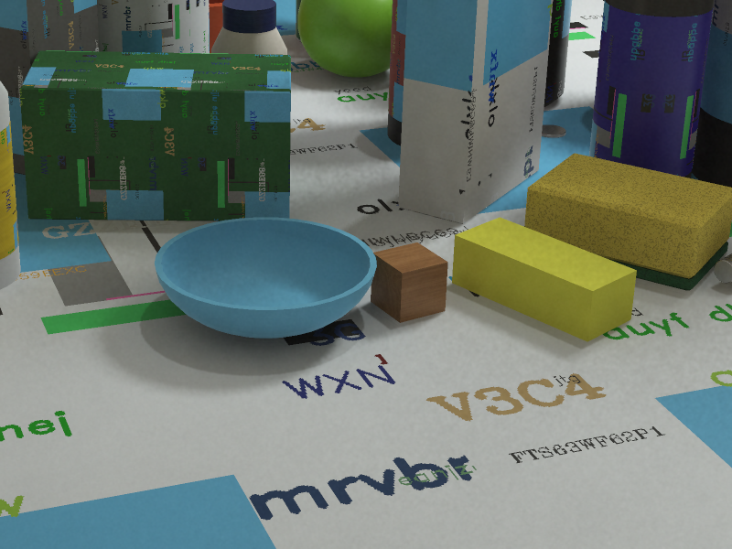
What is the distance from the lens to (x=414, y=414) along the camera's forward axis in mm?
628

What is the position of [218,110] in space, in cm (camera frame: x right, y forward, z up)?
(-7.4, 77.4, 8.3)

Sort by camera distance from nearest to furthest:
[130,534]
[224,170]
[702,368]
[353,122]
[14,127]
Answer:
[130,534] < [702,368] < [224,170] < [14,127] < [353,122]

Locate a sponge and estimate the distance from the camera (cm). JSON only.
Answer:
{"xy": [634, 217], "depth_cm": 74.1}

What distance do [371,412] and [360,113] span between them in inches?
14.53

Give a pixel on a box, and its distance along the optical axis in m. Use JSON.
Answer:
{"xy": [156, 135], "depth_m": 0.779}

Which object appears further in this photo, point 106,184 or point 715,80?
point 715,80

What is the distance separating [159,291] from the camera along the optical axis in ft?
2.374

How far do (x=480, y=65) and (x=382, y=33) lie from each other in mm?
222

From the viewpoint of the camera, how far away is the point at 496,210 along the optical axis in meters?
0.825

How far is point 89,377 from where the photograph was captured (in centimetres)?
64.7

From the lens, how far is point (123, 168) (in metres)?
0.785

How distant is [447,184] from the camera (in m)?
0.802

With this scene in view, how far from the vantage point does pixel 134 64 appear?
805 millimetres

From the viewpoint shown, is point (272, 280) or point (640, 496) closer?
point (640, 496)

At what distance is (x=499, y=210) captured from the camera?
2.708 ft

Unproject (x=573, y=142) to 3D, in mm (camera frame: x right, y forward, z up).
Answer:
(125, 926, 80)

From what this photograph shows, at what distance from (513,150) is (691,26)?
0.115 m

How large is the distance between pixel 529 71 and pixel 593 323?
7.71 inches
